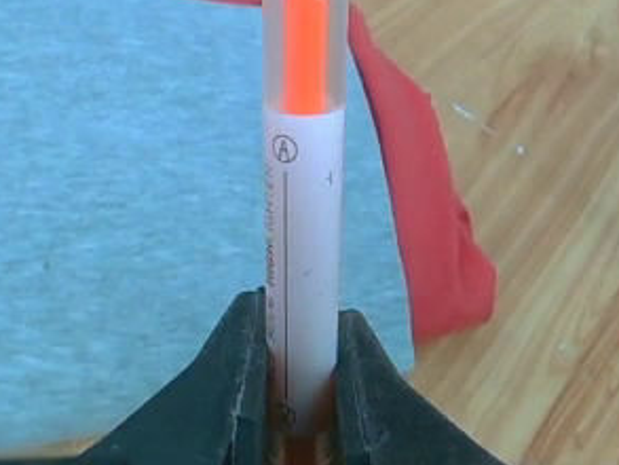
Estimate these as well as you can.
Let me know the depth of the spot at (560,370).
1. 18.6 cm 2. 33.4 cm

2

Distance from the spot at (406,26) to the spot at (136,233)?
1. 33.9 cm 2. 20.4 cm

2

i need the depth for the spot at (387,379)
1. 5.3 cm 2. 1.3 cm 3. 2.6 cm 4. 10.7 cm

4

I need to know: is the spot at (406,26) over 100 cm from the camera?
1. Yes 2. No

2

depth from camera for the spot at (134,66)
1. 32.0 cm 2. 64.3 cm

1

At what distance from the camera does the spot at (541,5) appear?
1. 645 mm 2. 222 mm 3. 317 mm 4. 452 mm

4

